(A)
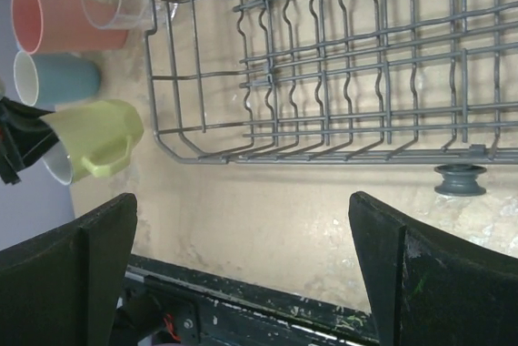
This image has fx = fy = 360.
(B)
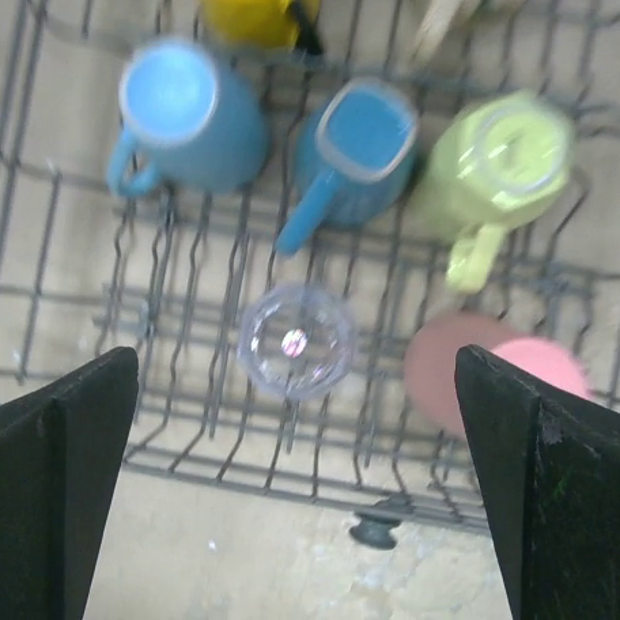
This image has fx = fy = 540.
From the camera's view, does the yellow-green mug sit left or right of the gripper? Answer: Right
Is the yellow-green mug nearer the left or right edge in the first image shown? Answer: Left
